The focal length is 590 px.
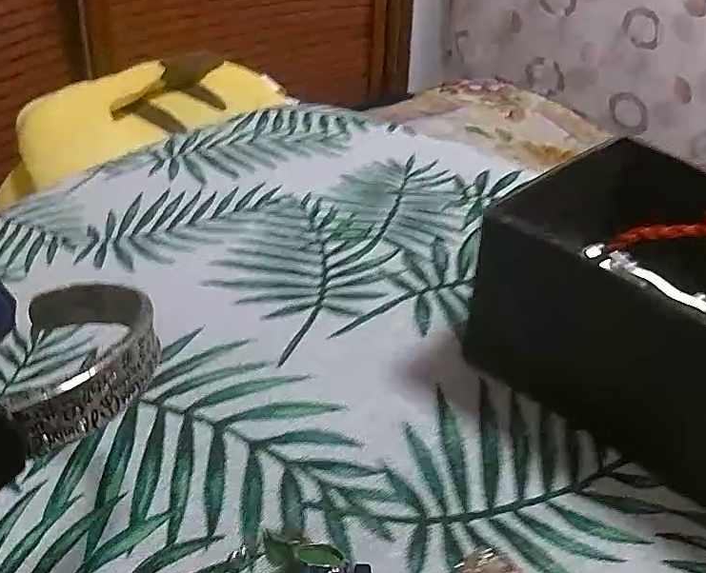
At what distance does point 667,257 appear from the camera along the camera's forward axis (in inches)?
9.43

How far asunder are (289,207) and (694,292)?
19.4 centimetres

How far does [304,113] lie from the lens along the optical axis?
1.353 ft

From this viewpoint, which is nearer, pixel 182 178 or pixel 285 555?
pixel 285 555

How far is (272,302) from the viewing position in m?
0.223

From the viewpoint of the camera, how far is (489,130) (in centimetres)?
119.1

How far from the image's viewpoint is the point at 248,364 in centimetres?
19.3

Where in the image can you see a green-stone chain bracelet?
[322, 569]

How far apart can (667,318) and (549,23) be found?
6.998 ft

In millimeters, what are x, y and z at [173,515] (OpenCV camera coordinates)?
(-48, 60, 143)

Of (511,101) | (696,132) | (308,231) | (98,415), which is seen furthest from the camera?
(696,132)

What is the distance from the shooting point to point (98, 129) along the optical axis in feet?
1.886

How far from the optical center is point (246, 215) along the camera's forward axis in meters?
0.281

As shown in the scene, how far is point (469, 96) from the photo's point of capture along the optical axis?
52.49 inches

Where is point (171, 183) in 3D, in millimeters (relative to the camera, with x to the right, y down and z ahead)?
(-99, -61, 317)

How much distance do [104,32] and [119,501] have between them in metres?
0.849

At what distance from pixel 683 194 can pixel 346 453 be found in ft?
0.607

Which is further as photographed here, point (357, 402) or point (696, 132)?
point (696, 132)
